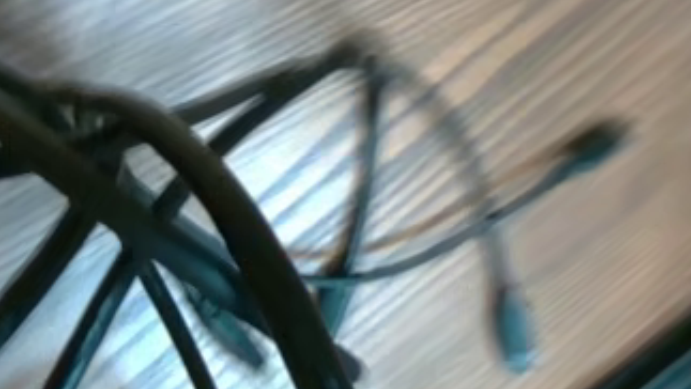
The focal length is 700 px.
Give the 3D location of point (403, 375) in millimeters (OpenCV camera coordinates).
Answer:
(24, 73, 276)

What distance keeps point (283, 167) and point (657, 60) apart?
158mm

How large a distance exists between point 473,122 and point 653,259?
0.457ft

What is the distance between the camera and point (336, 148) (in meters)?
0.224

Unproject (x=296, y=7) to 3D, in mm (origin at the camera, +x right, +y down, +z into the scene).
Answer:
(-13, -52, 201)

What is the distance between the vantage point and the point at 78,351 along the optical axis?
0.691 ft

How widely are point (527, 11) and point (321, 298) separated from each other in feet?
0.391

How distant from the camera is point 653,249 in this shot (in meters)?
0.318

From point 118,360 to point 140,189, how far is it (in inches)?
2.36

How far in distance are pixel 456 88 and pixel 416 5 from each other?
1.28 inches

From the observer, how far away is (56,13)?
0.579 ft

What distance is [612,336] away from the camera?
13.03 inches

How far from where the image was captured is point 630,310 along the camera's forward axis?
32.9cm

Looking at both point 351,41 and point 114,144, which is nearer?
point 114,144

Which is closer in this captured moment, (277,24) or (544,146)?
(277,24)

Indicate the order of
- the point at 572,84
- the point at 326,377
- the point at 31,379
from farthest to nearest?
the point at 572,84 → the point at 31,379 → the point at 326,377

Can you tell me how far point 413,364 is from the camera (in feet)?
0.906

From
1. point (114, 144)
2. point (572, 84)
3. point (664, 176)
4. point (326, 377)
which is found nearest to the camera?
point (326, 377)

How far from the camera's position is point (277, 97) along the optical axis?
0.685ft

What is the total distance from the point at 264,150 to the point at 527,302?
14.2 cm

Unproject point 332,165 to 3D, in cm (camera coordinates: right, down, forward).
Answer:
(-0.4, -0.9, 22.5)

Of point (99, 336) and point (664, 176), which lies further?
point (664, 176)

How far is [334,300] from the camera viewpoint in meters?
0.243
